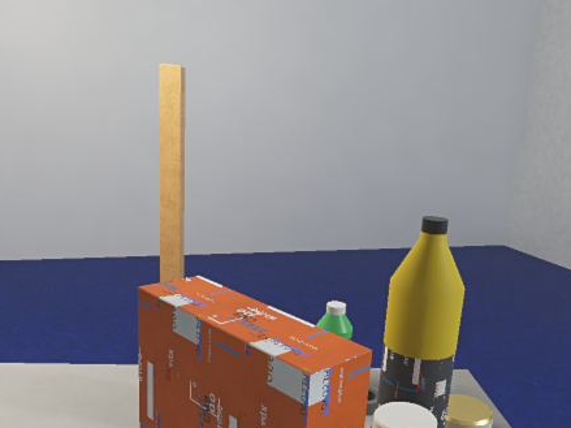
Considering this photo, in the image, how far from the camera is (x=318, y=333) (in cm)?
37.4

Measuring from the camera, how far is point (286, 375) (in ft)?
1.083

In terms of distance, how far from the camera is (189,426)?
1.371 feet

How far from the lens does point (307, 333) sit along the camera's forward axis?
374mm

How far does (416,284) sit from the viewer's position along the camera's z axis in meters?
0.613

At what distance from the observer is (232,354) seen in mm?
369

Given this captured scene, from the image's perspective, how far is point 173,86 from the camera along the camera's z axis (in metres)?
2.103
